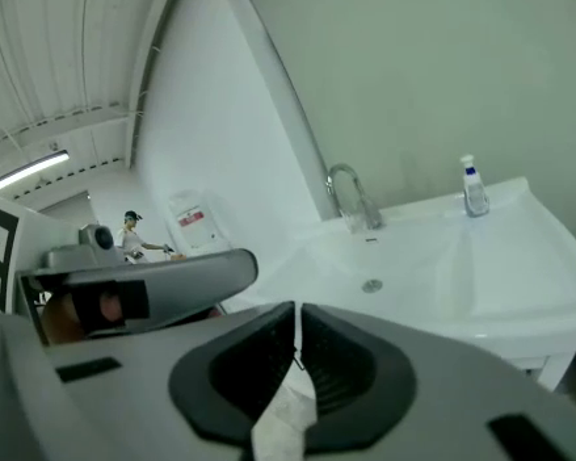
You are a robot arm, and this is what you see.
From where this photo was taken, how far away is pixel column 211, row 292?
[a] 7.2cm
[b] 10.6cm
[b]
What depth does the camera see pixel column 475, row 175 at?
[a] 25.5cm
[b] 38.2cm
[b]
Could you check which is nearer to the camera, pixel column 272, row 67 or pixel column 421, row 145?
[a] pixel column 421, row 145
[b] pixel column 272, row 67
[a]
What's the z-distance of pixel column 255, row 110 from the camera?
[a] 89.2cm
[b] 164.4cm
[a]
How far does pixel column 417, row 55 lie from the point of view of this shot?
[a] 47.4cm
[b] 123.7cm
[c] 29.3cm
[d] 76.6cm
[a]
